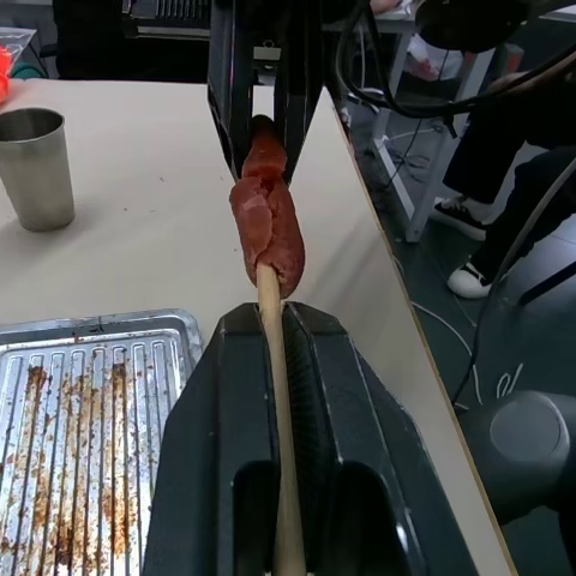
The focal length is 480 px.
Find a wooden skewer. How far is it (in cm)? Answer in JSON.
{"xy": [288, 552], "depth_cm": 6.5}
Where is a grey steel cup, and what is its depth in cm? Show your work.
Position in the image: (24, 168)
Endpoints: (20, 110), (34, 230)
Size in pixels = √((34 - 20)² + (230 - 110)²) = 121 px
True size ≈ 9.7 cm
Distance = focal length × true size / size in pixels = 480 × 9.7 / 121 = 38.5 cm
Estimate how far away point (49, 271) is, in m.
0.36
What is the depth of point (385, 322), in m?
0.32
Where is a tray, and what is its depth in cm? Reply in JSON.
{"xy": [42, 486], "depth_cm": 22.7}
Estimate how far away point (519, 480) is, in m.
0.38
